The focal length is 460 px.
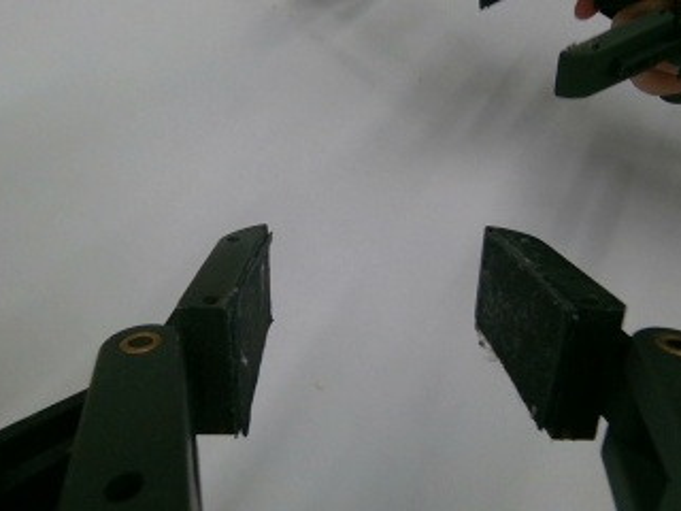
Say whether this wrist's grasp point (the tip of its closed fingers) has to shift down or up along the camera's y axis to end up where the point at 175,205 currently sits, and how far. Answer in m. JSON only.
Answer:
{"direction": "up", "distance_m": 0.025}

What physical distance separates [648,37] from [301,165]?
0.19m

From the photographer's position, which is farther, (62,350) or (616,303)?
(62,350)

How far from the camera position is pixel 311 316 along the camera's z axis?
20.6cm

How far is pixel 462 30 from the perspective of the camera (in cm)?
34.0

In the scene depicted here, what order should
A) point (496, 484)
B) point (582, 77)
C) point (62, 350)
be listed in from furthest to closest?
point (582, 77) → point (496, 484) → point (62, 350)

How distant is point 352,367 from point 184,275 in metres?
0.08

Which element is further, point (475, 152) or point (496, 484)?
point (475, 152)

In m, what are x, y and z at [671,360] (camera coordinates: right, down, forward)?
(0.047, 0.015, 0.066)

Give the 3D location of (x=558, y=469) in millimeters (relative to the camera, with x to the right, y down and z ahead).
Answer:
(97, 95, 207)

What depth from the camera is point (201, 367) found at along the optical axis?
0.247 ft

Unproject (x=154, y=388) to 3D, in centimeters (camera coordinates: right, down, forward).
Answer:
(-2.5, 1.8, 6.1)

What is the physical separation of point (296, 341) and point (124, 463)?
0.490ft

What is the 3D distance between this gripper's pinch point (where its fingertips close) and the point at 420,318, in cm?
11.7

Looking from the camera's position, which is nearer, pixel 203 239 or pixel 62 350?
pixel 62 350

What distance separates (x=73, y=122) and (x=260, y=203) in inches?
3.78

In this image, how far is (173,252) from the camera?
0.658 ft

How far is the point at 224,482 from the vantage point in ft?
0.55

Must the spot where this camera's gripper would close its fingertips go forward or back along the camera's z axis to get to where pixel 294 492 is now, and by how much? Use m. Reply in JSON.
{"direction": "forward", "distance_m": 0.060}

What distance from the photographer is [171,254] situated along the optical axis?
0.654ft

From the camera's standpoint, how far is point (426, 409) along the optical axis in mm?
201

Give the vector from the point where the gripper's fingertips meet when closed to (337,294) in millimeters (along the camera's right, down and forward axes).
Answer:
(-9, 16, 103)

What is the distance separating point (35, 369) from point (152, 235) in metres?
0.07

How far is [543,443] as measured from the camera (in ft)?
0.69

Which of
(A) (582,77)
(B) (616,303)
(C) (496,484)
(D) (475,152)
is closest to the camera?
(B) (616,303)

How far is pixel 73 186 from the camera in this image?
20.1 cm
